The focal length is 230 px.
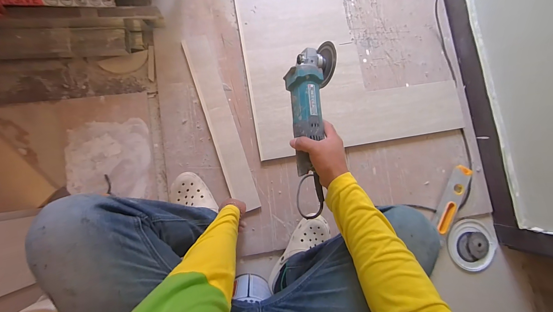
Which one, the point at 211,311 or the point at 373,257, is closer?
the point at 211,311

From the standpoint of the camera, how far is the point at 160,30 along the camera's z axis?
770mm

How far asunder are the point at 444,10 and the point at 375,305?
3.512ft

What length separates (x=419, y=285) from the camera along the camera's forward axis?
12.79 inches

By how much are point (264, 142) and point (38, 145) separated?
2.300 ft

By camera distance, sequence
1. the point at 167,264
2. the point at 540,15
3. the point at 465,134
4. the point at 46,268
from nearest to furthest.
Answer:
the point at 46,268 < the point at 167,264 < the point at 540,15 < the point at 465,134

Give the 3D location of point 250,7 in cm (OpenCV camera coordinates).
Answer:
(-9.1, -52.2, 81.6)

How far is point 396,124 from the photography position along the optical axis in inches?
32.32

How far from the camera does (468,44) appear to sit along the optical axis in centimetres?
83.4

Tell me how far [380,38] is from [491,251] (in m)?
0.850

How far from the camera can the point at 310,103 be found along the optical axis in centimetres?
45.2

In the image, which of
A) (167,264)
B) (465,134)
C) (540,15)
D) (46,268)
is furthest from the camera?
(465,134)

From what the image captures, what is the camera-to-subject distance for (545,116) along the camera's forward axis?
599mm

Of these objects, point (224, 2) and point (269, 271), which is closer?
point (269, 271)

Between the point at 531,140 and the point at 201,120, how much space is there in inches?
38.63

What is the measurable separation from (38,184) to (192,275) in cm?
71.1

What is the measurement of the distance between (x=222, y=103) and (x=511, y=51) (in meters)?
0.946

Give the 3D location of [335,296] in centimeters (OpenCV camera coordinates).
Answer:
(10.6, 25.1, 41.5)

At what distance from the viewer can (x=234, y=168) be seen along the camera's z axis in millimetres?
737

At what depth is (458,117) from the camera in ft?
2.793

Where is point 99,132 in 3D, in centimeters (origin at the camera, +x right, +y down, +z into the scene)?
(-55.3, -7.5, 72.8)

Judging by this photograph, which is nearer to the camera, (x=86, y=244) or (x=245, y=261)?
(x=86, y=244)

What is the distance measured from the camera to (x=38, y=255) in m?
0.279
